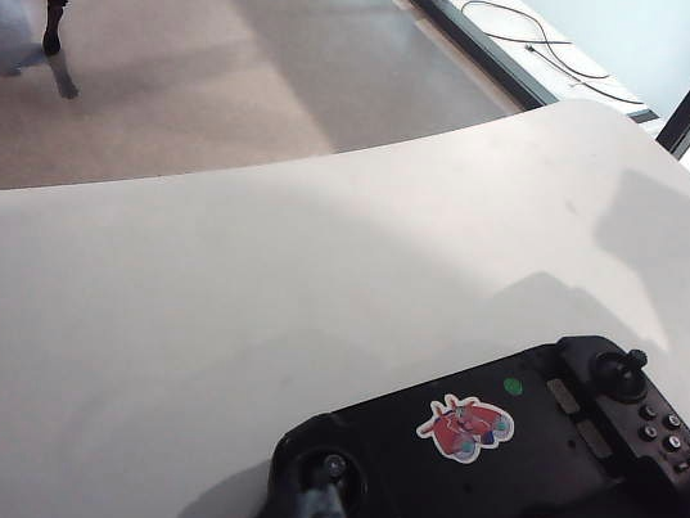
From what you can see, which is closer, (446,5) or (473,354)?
(473,354)

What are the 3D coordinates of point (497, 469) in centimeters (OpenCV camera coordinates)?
(7.3, 10.0, 27.7)

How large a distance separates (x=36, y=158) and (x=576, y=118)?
126.2 centimetres

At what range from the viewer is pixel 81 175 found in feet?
4.53

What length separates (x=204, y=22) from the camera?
75.75 inches

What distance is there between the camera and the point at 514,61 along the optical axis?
2.04 meters

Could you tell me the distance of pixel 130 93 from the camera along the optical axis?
1.61 m

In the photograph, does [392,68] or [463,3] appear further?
[463,3]

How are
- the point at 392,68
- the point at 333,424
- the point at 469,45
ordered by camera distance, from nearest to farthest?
the point at 333,424
the point at 392,68
the point at 469,45

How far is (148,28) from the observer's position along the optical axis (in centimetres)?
184.0

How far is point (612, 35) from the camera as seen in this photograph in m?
1.62

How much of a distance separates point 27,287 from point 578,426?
12.02 inches

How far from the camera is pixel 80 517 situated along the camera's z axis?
258 mm

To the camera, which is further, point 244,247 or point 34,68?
point 34,68

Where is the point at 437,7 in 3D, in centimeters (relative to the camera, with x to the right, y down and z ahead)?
(35.0, -95.2, 220.3)

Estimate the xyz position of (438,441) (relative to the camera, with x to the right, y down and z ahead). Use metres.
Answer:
(0.045, 0.088, 0.280)

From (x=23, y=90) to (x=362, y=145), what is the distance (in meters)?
0.90

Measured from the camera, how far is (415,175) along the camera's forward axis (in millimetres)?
457

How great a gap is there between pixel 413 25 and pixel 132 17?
0.99 m

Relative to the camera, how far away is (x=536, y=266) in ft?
1.37

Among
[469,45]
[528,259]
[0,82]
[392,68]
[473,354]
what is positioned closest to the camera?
[473,354]

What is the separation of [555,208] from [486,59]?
173.8 centimetres

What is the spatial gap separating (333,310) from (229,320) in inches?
2.46
